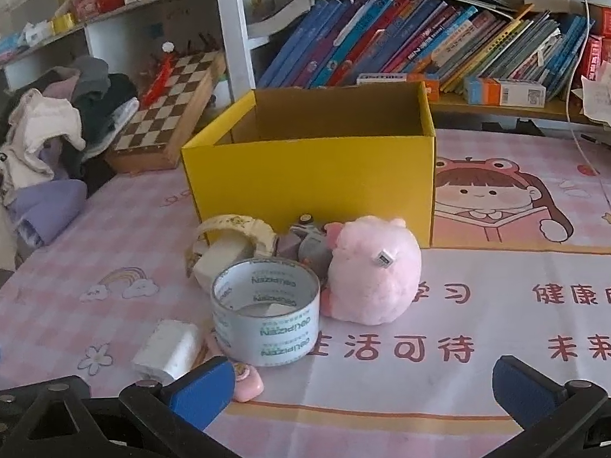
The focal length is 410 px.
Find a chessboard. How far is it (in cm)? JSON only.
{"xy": [151, 141], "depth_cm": 58.1}
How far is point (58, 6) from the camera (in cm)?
75.2
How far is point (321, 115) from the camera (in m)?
0.52
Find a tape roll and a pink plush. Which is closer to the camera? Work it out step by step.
Tape roll: pixel (265, 300), depth: about 33.9 cm
Pink plush: pixel (367, 292), depth: about 28.8 cm
Compare the depths: 28.8 < 33.9
Closer: pink plush
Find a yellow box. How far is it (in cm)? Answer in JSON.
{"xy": [340, 153], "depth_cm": 33.2}
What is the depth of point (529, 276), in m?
0.36
